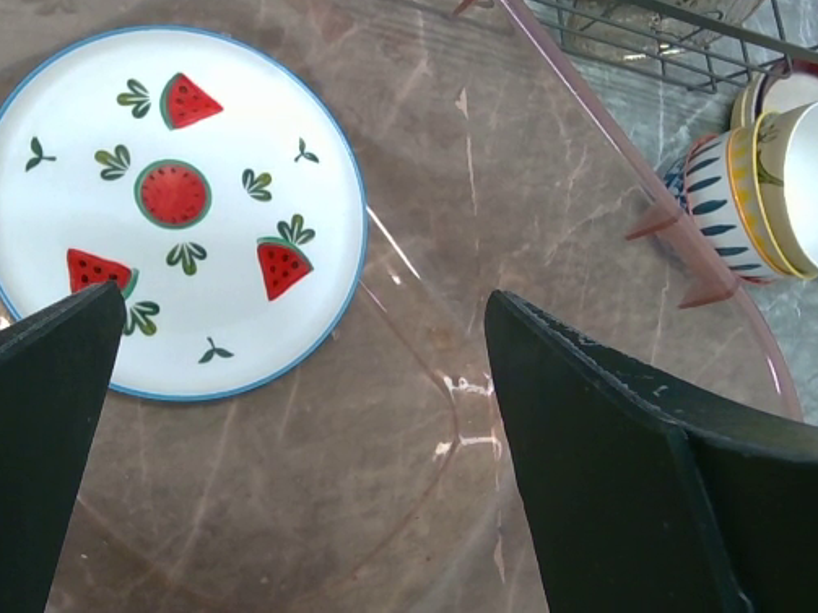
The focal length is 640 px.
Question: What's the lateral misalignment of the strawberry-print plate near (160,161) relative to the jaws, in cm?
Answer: 8.8 centimeters to the left

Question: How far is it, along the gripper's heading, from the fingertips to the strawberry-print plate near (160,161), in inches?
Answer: Approximately 6.6 inches

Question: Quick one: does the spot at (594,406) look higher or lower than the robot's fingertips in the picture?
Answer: Lower

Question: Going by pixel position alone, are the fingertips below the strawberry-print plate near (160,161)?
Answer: Yes

